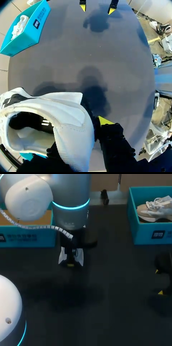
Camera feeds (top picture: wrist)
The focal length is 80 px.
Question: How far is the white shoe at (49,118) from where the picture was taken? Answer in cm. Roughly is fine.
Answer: The z-distance from the camera to the white shoe at (49,118) is 6 centimetres.

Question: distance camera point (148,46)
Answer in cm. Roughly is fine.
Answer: From the lens, point (148,46) is about 29 centimetres away.

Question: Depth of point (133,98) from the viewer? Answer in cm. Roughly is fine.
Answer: In camera coordinates, point (133,98) has a depth of 30 centimetres.

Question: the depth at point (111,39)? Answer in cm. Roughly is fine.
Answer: As far as I can tell, point (111,39) is 30 centimetres from the camera.

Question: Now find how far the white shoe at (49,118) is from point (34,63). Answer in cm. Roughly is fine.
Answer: From point (34,63) to the white shoe at (49,118) it is 38 centimetres.

